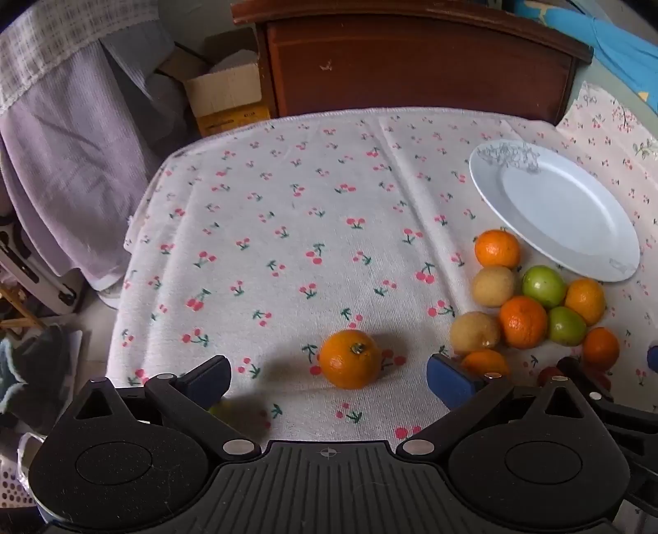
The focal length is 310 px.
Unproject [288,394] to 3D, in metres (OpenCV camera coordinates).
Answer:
(-0.022, 0.059, 0.155)

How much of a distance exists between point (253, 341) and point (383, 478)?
135mm

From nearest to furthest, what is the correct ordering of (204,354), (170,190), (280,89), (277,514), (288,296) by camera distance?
(277,514), (204,354), (288,296), (170,190), (280,89)

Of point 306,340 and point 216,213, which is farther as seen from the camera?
point 216,213

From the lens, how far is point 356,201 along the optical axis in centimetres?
24.4

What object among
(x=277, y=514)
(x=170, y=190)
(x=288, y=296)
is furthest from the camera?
(x=170, y=190)

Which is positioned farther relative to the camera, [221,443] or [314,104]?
[314,104]

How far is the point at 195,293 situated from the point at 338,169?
17.0 centimetres

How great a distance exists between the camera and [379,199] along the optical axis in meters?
0.24

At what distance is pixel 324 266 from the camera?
0.675 feet

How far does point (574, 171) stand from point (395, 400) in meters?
0.33

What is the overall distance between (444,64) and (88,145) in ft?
1.68

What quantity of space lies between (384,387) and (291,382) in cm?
5.0

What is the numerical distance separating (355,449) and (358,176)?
246 millimetres

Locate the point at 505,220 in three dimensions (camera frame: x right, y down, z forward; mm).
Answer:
(135, -49, 204)

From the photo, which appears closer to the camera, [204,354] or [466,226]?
[204,354]

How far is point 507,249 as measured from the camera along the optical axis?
0.571 feet

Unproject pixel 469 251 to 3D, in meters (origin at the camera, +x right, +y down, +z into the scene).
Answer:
(0.102, -0.024, 0.206)

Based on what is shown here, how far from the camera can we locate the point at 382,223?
22.7 centimetres

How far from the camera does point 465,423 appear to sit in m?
0.07

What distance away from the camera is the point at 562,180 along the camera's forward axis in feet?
0.84

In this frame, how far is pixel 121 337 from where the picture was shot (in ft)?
0.57

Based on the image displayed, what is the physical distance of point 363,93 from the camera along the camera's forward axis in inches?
12.66
